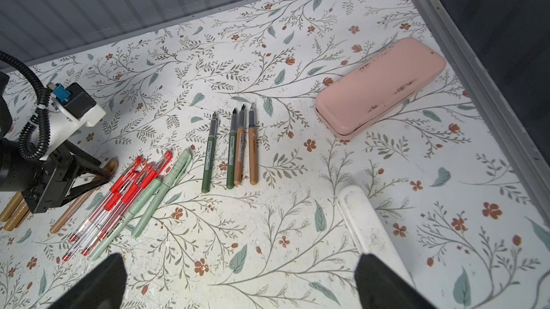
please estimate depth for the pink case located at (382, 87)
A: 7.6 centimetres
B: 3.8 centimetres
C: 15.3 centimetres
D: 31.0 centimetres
D
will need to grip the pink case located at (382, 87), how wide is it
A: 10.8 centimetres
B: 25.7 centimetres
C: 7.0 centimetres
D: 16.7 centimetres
C
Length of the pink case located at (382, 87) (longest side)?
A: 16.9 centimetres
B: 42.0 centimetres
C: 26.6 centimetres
A
